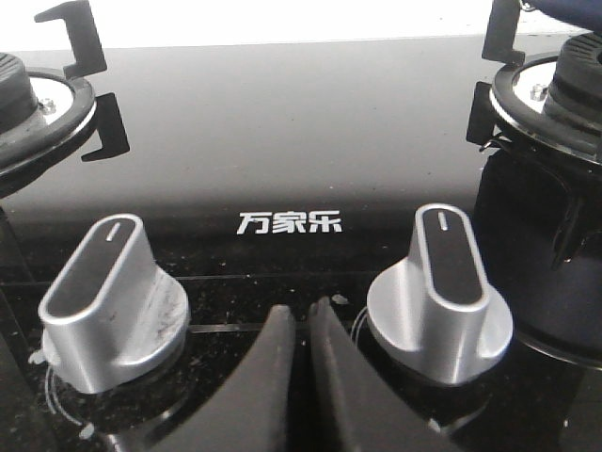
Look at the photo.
[request] please estimate depth for the spot at (257,232)
Use m. A rough figure will do. Leave out the unit.
[reply] 0.21
[request] depth of the spot at (310,18)
Use m. A rough figure will do. Leave out the unit.
[reply] 0.51
[request] How far is the spot at (148,395) from the spot at (464,385) (m)? A rough figure will do. Leave out the unit.
[reply] 0.10
[request] Estimate the distance from the camera to the spot at (464,385). Use m. A rough figure will do. Leave out the unit.
[reply] 0.14
[request] please estimate depth for the spot at (64,83)
Use m. A rough figure will do. Leave out the unit.
[reply] 0.35
[request] Estimate the camera's range to the spot at (93,259). Use m. A rough figure will do. Leave out the unit.
[reply] 0.14
[request] Find the distance between the spot at (136,47) and the camera. Use m. A rough figure will do. Leave out the unit.
[reply] 0.48
[request] Compute the depth of the spot at (148,395) in camera coordinates. Use m. A rough figure will do. Leave out the unit.
[reply] 0.15
